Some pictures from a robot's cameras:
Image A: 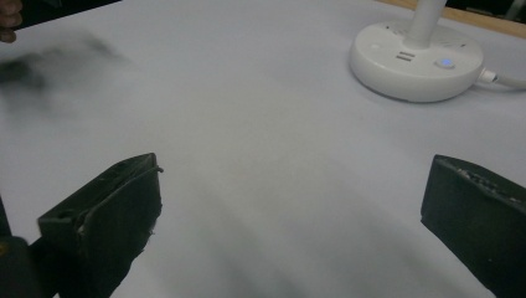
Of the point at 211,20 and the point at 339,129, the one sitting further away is the point at 211,20.
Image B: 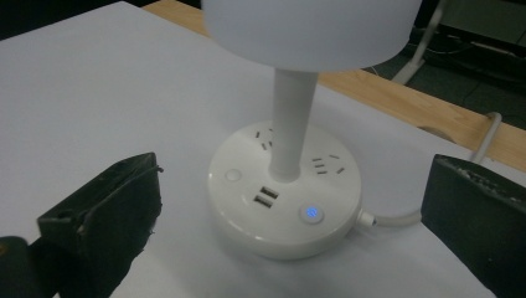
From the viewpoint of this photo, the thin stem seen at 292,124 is 15.8 cm away.
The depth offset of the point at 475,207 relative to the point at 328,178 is -13.1 cm.
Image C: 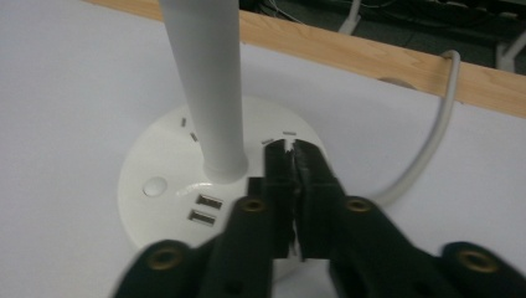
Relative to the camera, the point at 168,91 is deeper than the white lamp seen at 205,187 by 8.8 cm.
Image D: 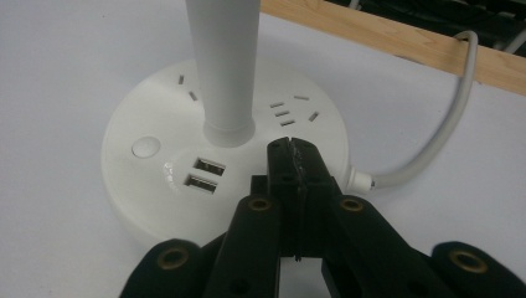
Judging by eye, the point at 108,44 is 20.6 cm from the camera.
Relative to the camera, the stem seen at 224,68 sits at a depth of 9.0 cm.
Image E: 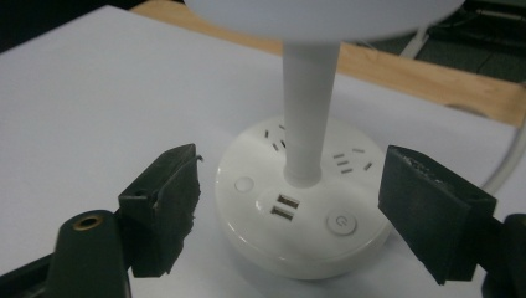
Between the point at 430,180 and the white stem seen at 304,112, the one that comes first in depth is the point at 430,180.
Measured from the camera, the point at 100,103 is 28.6 cm away.
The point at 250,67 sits 31.0 cm from the camera.
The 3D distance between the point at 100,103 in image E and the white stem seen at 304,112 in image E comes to 25.3 cm.
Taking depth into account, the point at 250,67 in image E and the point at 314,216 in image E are 20.8 cm apart.
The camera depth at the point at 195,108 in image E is 27.0 cm.
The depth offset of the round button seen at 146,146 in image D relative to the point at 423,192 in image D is -3.1 cm.
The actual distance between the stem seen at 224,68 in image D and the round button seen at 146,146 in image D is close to 5.6 cm.
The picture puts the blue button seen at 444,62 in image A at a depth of 23.4 cm.
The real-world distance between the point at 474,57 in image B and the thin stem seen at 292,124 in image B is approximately 202.4 cm.
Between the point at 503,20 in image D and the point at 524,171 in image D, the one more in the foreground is the point at 524,171 in image D.
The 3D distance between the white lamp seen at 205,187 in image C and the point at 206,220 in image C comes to 1.8 cm.
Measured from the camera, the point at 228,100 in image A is 26.6 cm away.
